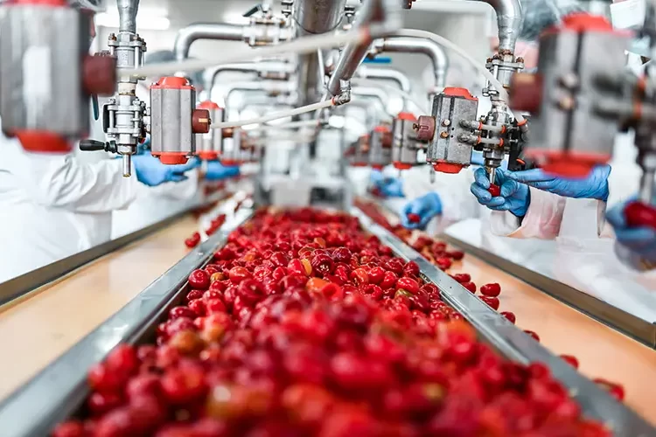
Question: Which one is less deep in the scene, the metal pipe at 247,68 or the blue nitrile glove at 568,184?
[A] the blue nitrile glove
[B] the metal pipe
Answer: [A] the blue nitrile glove

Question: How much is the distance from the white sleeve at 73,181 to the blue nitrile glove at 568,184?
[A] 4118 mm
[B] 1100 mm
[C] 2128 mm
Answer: [B] 1100 mm

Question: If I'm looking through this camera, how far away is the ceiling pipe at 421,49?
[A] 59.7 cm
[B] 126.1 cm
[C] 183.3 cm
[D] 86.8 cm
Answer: [C] 183.3 cm

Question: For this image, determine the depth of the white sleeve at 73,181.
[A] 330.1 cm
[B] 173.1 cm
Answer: [B] 173.1 cm

